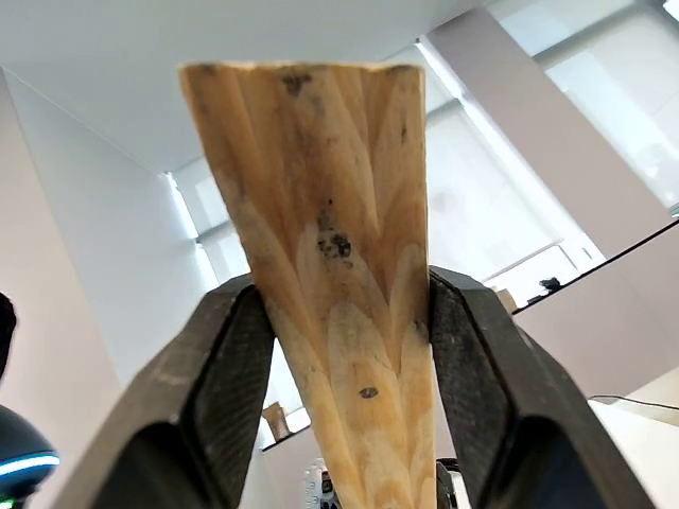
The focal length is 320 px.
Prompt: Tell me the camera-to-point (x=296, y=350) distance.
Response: Roughly 8 cm from the viewpoint.

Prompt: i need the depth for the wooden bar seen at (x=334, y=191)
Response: About 7 cm.

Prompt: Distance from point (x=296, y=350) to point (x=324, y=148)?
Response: 5 cm

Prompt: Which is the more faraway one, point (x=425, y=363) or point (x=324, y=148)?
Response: That would be point (x=425, y=363).

